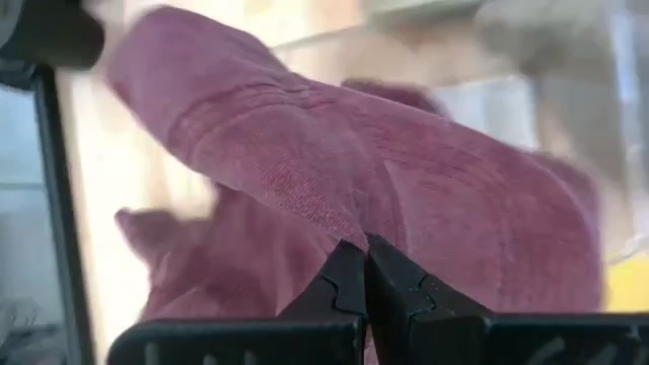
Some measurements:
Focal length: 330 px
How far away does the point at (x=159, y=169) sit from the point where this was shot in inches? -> 15.5 inches
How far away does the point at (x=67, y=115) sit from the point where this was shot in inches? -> 17.7 inches
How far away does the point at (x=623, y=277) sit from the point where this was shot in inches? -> 9.5 inches
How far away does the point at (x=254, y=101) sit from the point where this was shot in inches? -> 5.2 inches
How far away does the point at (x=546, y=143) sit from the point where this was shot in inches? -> 10.4 inches
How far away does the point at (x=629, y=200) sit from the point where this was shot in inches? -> 9.4 inches
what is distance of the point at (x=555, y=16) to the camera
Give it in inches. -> 9.5 inches
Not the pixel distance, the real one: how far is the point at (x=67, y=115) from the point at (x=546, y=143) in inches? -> 22.5 inches
